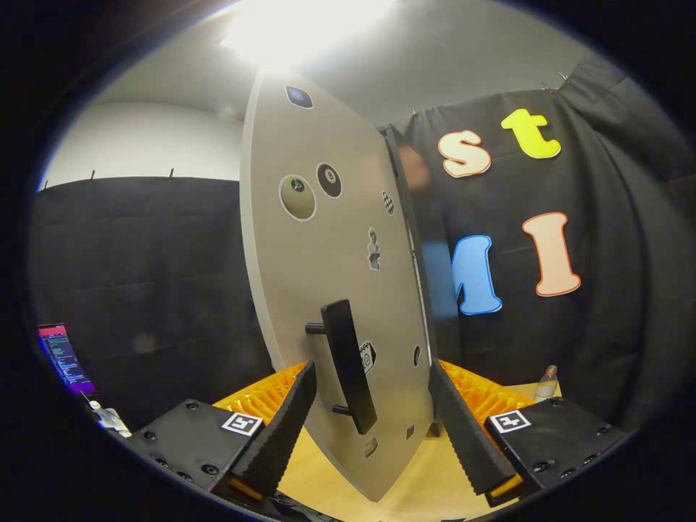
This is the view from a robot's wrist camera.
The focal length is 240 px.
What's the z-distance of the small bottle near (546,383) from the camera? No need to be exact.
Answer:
37 cm or so.
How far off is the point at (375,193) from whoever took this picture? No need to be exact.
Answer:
Maybe 35 cm.
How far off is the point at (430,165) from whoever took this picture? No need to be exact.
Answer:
75 cm from the camera.
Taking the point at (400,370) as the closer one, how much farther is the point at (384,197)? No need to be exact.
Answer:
About 6 cm.
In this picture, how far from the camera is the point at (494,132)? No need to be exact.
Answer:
It's roughly 60 cm from the lens.
